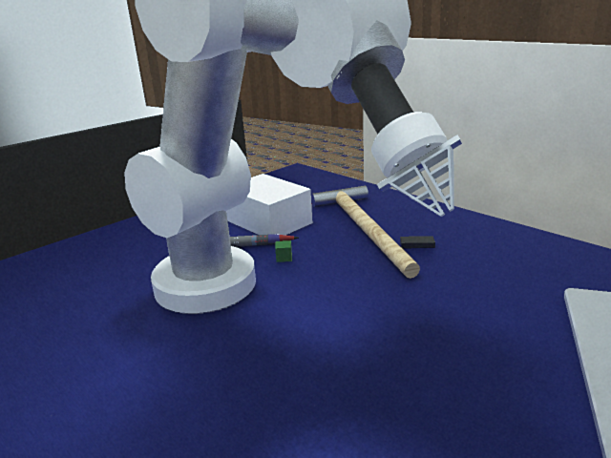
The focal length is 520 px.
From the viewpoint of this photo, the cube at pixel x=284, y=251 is 810 mm away.
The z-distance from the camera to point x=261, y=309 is 698 mm.
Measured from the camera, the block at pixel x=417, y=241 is 827 mm away.
